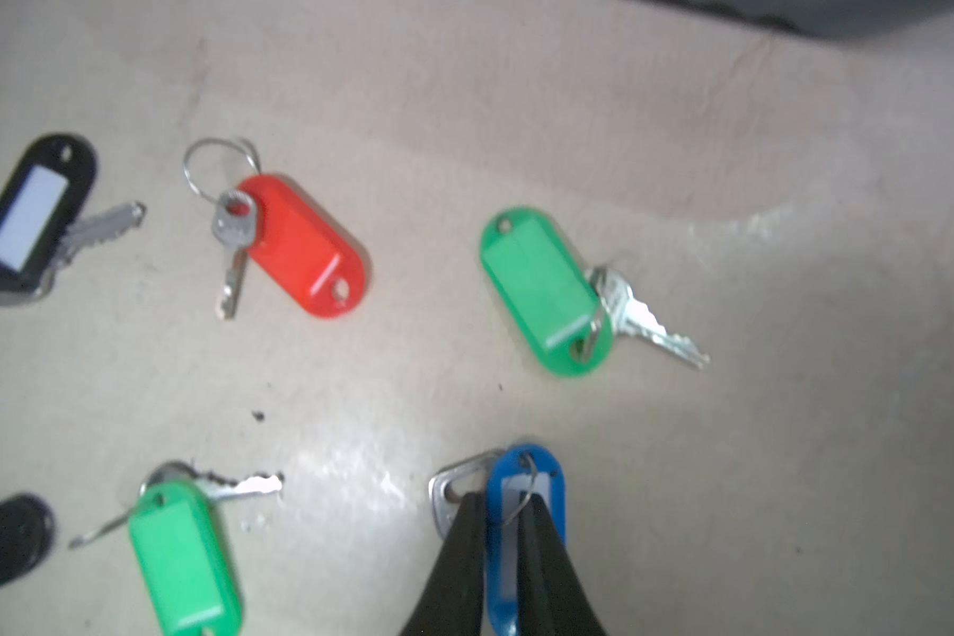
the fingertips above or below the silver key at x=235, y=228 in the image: below
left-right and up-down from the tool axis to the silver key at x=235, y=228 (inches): left: 3.1 and up: 2.5
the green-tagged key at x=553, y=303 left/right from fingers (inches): right: 0.5
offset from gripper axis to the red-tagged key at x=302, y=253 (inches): left: 2.3 and up: 2.2
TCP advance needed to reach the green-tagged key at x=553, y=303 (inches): 1.1
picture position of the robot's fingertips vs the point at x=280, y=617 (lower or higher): higher
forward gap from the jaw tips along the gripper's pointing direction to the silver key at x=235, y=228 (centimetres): 4.1
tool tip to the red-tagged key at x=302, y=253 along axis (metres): 0.038
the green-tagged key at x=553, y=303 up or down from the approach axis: up
